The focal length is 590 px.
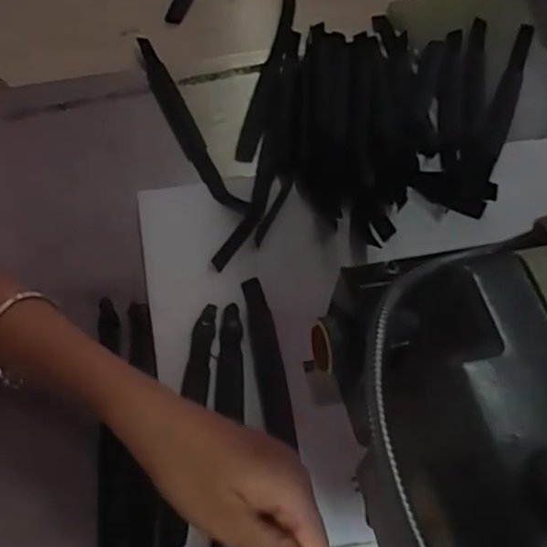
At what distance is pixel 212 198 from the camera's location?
1.524ft

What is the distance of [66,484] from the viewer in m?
0.383

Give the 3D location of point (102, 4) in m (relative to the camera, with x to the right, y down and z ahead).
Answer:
(-0.182, -0.278, 0.635)

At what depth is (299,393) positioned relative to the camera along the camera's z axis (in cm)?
39.2

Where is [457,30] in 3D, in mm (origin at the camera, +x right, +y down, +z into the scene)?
(164, -219, 602)

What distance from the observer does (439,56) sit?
23.07 inches

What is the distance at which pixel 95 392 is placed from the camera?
0.918 ft

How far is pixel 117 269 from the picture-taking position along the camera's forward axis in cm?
43.5

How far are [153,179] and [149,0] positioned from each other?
23.4 cm

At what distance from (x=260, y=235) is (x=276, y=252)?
1.7 centimetres

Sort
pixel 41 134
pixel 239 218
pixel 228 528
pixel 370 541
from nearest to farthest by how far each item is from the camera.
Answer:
1. pixel 228 528
2. pixel 370 541
3. pixel 239 218
4. pixel 41 134

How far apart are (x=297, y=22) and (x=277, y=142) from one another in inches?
6.38

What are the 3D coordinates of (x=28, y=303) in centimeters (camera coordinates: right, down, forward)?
(-14.1, 1.7, 32.3)

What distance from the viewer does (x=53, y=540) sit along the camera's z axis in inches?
14.77

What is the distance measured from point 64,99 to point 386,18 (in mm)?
319

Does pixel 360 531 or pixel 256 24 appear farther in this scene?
pixel 256 24

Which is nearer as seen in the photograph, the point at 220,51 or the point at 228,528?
the point at 228,528

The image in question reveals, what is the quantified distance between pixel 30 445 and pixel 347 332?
0.862ft

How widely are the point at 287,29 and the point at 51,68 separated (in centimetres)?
22.6

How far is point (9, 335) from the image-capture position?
12.19 inches

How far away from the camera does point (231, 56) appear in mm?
575

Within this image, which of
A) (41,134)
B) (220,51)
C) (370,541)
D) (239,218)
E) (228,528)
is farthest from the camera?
(220,51)

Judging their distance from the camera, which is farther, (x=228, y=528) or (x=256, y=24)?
(x=256, y=24)
